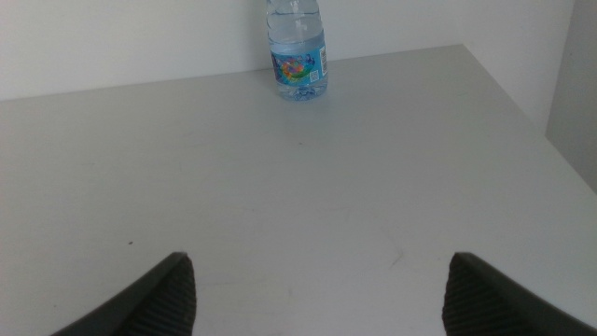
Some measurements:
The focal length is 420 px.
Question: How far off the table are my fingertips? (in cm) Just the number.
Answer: 14.1

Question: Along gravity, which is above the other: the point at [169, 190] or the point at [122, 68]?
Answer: point at [122, 68]

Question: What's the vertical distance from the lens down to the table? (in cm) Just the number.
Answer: 23.6

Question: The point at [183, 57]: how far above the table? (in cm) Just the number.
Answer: 3.1

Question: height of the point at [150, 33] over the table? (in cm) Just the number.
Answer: 6.9

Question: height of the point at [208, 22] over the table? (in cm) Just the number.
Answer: 7.5

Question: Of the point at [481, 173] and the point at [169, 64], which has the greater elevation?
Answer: point at [169, 64]

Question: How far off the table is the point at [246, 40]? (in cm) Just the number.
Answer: 4.3

